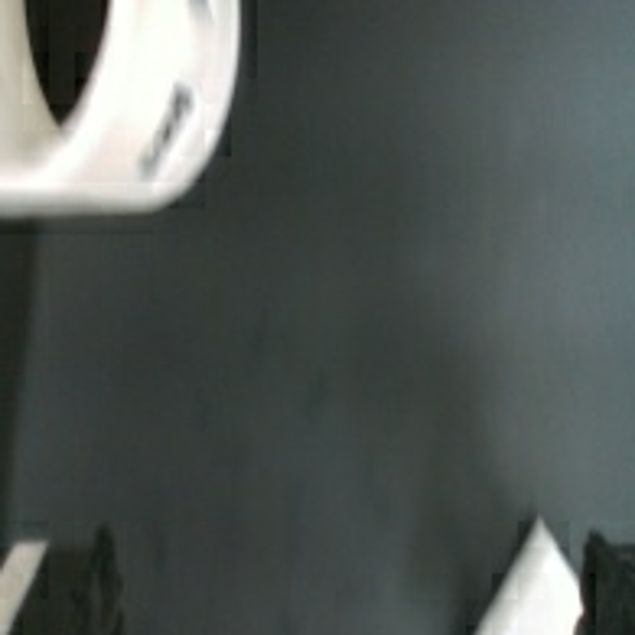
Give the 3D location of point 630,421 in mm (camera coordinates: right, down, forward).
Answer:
(146, 27, 243)

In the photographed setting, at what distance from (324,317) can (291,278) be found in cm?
1.8

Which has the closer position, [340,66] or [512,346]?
[340,66]

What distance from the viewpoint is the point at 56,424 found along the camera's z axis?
0.745 ft

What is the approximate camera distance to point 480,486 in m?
0.243

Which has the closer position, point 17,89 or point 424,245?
point 17,89

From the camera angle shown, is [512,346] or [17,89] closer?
[17,89]

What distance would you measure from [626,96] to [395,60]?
101 millimetres

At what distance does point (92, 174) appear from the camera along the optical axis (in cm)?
13.3

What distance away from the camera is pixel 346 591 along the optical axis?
0.806 ft

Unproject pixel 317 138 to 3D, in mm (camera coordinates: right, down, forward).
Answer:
(0, -43, 217)

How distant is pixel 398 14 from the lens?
0.213 metres

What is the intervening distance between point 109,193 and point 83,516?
0.112 meters

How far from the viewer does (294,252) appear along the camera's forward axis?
223 mm

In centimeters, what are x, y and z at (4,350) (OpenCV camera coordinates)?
(-13.4, 0.8, 22.1)

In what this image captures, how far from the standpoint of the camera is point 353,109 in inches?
8.52

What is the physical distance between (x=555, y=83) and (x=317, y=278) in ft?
0.367

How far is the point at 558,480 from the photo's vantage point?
24.4 cm

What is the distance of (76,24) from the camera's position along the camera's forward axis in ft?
0.673

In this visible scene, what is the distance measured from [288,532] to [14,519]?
0.123m

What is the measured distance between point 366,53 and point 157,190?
90mm
